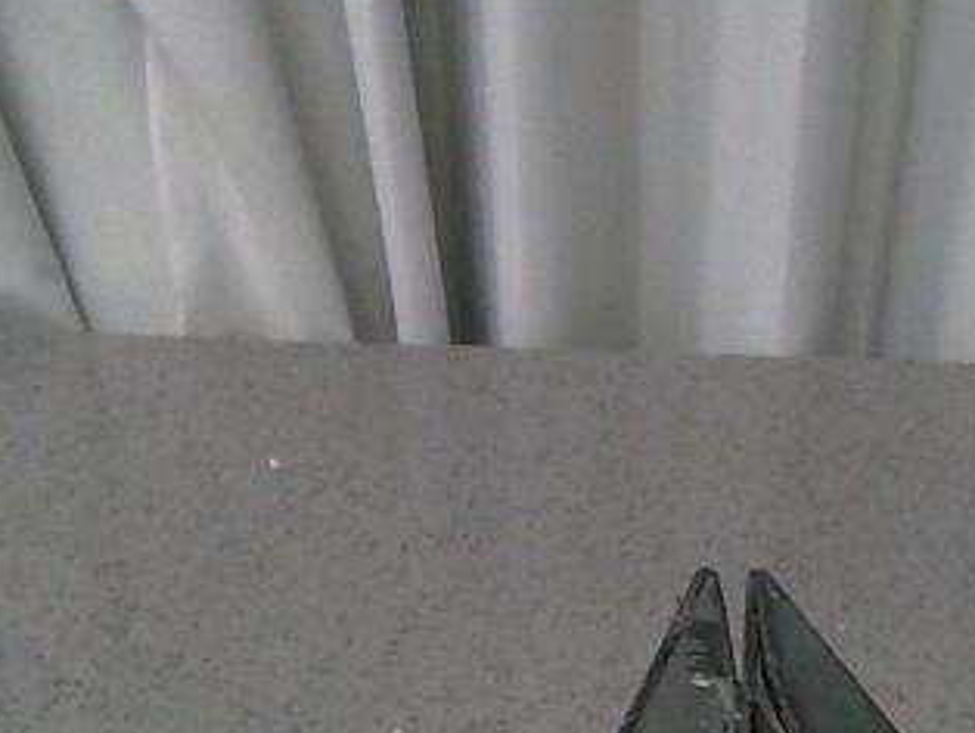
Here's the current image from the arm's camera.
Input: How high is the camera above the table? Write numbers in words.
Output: thirty-five centimetres
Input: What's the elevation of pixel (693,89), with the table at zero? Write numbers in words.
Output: thirteen centimetres
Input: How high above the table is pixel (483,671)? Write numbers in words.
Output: zero centimetres
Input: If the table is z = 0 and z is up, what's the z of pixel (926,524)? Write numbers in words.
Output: zero centimetres
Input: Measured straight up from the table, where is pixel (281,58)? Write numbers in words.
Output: sixteen centimetres
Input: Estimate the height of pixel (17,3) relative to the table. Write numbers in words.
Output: eighteen centimetres
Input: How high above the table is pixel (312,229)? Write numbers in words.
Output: seven centimetres
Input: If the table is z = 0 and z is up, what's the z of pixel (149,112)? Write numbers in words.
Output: thirteen centimetres
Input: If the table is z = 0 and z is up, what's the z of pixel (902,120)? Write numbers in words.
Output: eleven centimetres
